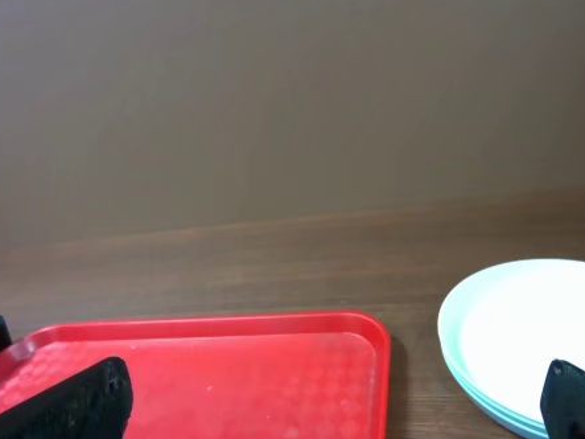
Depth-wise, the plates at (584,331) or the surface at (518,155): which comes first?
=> plates at (584,331)
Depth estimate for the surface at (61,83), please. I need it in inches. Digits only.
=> 26.2
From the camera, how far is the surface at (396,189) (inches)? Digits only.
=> 23.8
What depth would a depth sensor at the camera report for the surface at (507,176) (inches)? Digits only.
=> 21.9
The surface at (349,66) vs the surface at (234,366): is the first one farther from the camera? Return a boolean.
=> true
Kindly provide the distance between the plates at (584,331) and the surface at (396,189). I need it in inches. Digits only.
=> 13.0
